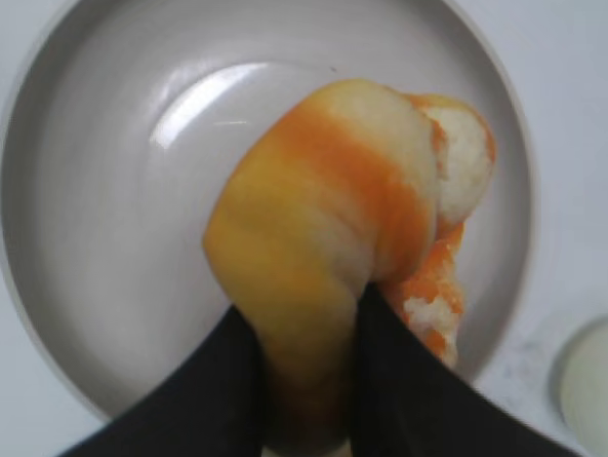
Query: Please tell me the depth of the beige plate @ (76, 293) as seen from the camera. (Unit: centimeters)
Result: 21.2cm
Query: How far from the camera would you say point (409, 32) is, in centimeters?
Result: 19.6cm
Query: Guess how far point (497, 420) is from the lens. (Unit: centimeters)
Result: 6.6cm
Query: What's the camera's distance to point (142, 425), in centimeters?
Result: 6.7cm
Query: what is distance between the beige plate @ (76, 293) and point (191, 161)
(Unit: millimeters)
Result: 72mm
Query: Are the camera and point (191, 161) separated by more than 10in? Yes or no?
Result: no
